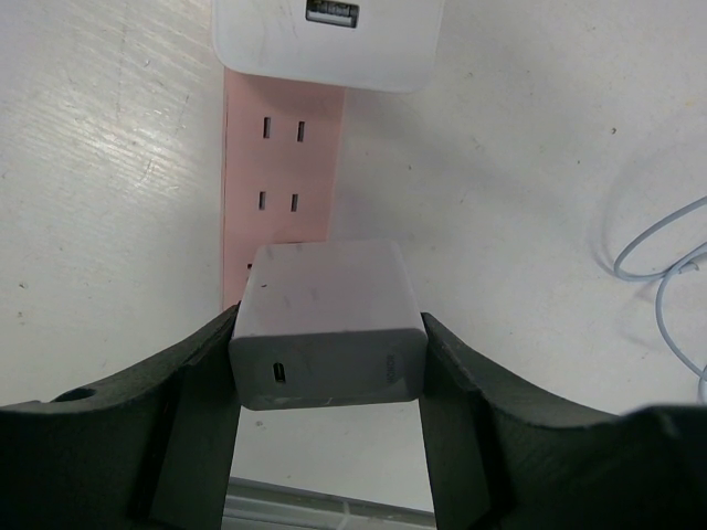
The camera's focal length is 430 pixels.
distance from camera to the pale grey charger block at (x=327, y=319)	119 millimeters
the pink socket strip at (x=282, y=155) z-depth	163 millimeters
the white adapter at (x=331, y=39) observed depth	102 millimeters
